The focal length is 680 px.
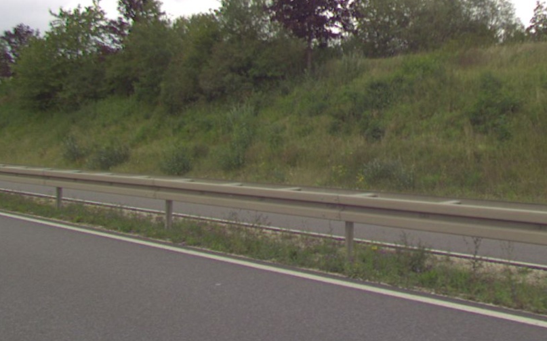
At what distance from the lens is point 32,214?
45.0ft

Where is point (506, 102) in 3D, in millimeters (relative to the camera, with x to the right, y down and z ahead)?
(8632, -2421, 24059)

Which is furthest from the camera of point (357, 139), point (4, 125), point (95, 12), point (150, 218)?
point (4, 125)

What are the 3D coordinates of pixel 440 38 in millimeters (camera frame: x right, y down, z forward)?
(9770, -7467, 38310)

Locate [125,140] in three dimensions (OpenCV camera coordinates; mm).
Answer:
(-8820, -1855, 42537)

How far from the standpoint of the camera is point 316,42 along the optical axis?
132ft

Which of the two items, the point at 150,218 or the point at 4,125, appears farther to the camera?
the point at 4,125

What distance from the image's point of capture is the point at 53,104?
57.1 m

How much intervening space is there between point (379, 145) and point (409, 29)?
14775 mm

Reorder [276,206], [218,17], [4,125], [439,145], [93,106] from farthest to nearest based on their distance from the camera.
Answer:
[4,125]
[93,106]
[218,17]
[439,145]
[276,206]

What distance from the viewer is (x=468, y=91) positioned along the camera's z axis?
89.8 ft

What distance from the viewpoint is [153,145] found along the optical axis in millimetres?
38894

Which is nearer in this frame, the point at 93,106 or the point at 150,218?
the point at 150,218

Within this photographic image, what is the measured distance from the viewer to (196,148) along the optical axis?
34.8 m

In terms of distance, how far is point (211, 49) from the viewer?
43.0 m

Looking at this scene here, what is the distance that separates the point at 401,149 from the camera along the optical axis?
1002 inches

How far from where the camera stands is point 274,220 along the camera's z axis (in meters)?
12.4

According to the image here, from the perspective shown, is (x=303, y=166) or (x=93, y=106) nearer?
(x=303, y=166)

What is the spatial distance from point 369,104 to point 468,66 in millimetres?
4936

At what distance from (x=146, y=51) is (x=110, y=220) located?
3652cm

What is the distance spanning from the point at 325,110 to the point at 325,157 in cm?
508

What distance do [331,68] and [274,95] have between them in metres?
3.63

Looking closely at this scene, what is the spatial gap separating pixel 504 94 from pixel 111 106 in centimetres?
3354
